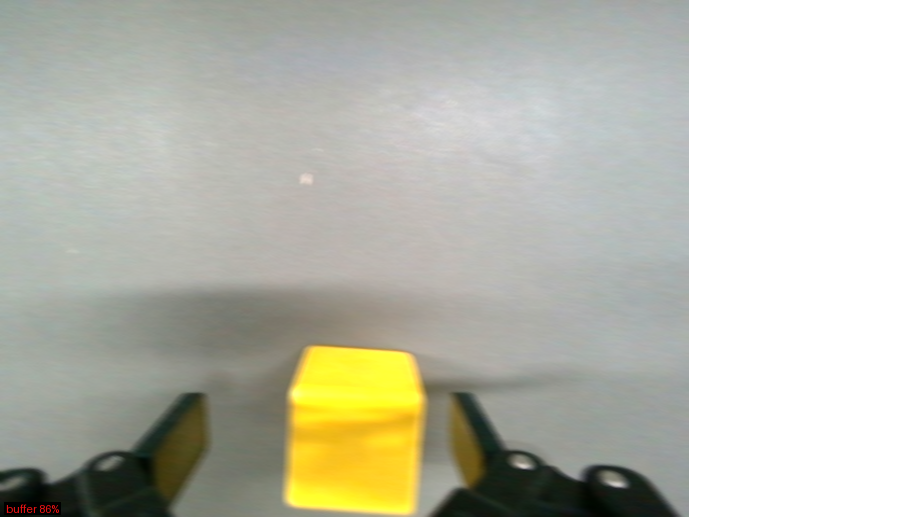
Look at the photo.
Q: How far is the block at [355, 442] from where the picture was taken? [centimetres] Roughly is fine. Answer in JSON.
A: {"result_cm": 15}
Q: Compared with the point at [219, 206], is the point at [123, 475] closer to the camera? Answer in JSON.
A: {"result": true}
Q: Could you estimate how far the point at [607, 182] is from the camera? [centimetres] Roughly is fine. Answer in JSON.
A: {"result_cm": 19}
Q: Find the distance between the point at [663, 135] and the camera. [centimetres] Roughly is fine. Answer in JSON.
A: {"result_cm": 18}
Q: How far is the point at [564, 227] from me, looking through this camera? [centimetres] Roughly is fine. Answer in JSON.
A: {"result_cm": 19}
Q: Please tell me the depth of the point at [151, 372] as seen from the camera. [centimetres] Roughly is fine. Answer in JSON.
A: {"result_cm": 20}
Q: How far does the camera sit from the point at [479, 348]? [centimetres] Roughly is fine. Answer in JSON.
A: {"result_cm": 20}
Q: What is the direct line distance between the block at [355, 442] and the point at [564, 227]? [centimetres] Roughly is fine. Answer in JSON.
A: {"result_cm": 13}
